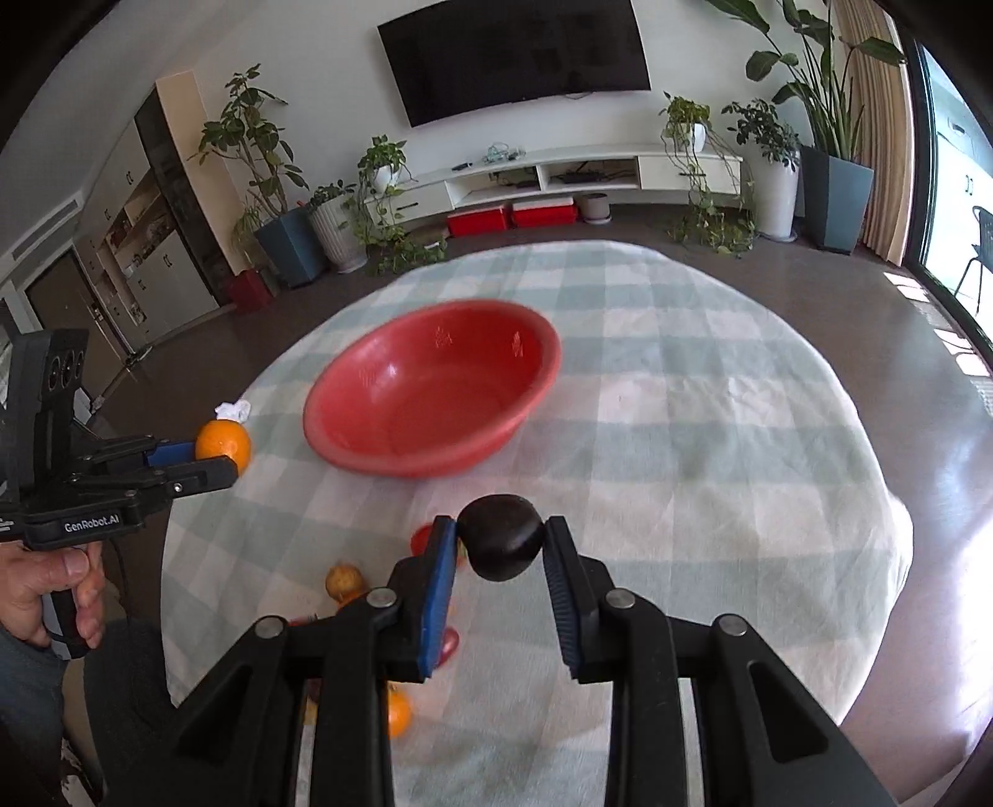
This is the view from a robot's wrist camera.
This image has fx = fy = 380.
The dark plum has a width of 0.027 meters.
The distance from the camera to the dark plum is 0.113 meters.
The nearer to the camera, of the brownish fruit and the bowl, is the brownish fruit.
